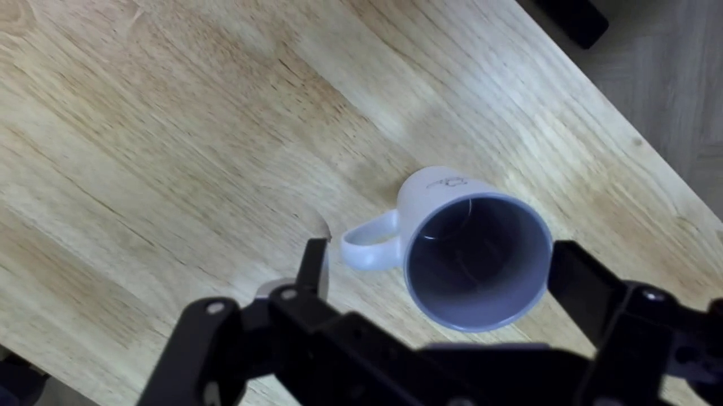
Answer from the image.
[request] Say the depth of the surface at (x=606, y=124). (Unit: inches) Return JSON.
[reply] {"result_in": 13.3}
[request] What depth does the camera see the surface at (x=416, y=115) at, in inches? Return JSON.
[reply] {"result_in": 13.1}
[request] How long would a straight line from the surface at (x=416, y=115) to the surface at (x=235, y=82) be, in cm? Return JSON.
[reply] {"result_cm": 14.5}
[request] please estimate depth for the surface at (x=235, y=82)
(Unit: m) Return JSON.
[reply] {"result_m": 0.323}
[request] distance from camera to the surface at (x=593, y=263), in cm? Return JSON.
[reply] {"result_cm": 13.6}
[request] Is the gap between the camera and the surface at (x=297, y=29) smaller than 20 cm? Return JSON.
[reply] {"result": false}
